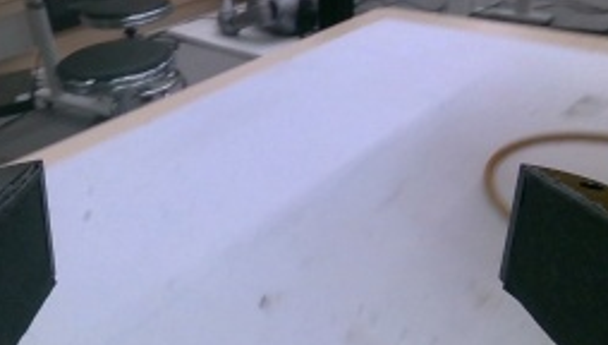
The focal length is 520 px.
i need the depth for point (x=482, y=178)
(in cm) About 39.4 centimeters
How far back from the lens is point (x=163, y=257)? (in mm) About 321 millimeters
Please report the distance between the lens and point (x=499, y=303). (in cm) About 29.3 centimeters
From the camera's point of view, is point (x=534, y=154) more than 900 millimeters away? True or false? False
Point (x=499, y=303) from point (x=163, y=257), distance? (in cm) About 19.3 centimeters
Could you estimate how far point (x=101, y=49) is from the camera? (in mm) About 1360 millimeters
